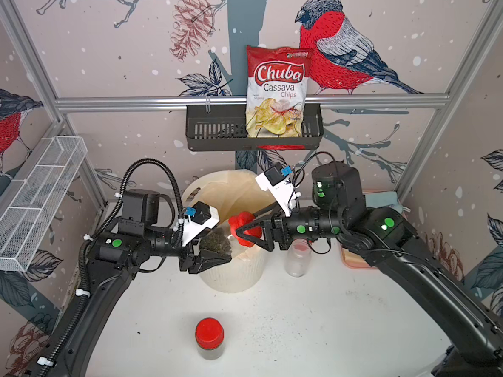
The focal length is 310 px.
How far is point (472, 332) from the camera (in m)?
0.414
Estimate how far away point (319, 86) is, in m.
0.959
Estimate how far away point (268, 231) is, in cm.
54.3
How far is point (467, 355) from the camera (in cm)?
42.7
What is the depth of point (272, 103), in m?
0.886
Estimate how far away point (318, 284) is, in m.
1.008
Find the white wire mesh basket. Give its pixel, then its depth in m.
(32, 199), 0.811 m
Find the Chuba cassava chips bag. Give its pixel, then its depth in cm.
(276, 77), 85.8 cm
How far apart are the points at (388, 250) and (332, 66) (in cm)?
69.8
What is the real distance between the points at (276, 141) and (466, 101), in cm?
58.5
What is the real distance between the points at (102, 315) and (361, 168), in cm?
106.7
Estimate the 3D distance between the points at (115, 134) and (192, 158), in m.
0.277
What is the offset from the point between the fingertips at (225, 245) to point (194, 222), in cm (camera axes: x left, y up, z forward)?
5.5, 4.8, -10.2
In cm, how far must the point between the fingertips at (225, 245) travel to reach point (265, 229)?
14.9
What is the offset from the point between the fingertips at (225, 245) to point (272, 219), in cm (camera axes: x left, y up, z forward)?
-8.4, 5.2, -13.5
